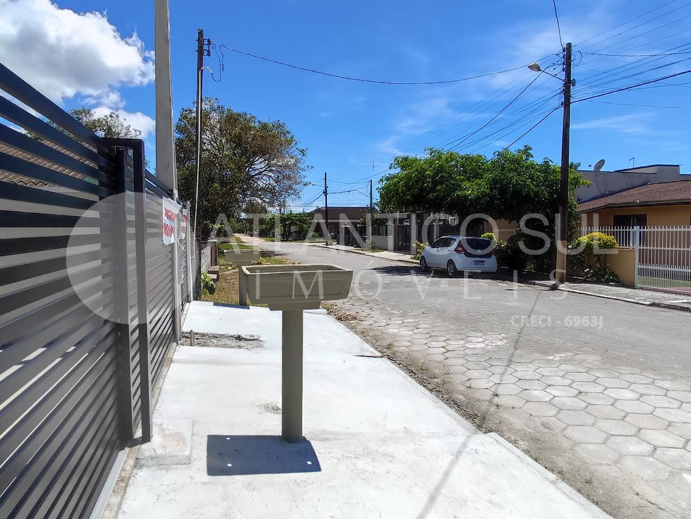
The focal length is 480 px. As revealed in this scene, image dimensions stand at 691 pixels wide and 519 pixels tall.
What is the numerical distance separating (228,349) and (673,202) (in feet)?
60.5

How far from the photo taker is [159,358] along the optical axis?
4283mm

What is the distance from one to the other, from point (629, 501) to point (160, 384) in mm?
3556

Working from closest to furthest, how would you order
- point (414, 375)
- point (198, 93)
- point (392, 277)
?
point (414, 375) < point (198, 93) < point (392, 277)

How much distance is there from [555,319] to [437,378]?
14.1ft

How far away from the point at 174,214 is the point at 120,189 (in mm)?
2778

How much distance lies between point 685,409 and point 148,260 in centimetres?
478

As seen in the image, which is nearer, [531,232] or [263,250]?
[531,232]

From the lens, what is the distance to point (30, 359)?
5.30 ft

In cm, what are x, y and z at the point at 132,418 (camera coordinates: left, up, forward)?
(132, -98, 297)

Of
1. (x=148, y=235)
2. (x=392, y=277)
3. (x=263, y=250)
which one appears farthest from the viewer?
(x=263, y=250)

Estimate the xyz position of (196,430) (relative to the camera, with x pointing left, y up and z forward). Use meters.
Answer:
(1.04, -1.19, 3.35)

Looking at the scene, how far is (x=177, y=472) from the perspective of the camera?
2.78 meters

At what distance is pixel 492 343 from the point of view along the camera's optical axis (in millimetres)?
6693

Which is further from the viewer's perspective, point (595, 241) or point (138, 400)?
point (595, 241)

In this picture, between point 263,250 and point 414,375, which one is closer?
point 414,375

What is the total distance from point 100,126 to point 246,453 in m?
24.1

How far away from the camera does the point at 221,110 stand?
21.8 metres

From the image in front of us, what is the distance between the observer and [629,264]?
13.1 m

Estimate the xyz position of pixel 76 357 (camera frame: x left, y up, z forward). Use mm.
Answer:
(1153, -418, 2039)

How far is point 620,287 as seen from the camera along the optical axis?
508 inches

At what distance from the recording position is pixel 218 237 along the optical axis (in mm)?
19932

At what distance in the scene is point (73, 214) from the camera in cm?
209
